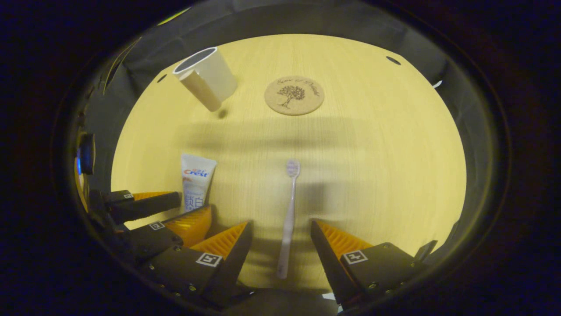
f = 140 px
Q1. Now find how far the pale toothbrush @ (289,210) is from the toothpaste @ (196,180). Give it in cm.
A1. around 13.2 cm

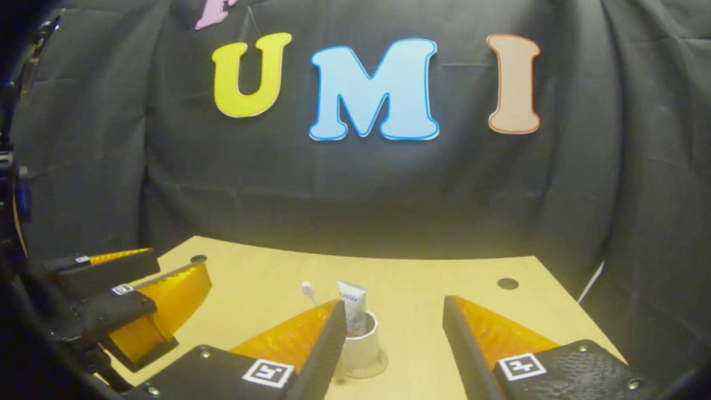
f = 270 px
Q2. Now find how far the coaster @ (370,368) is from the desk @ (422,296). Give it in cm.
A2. around 25.4 cm

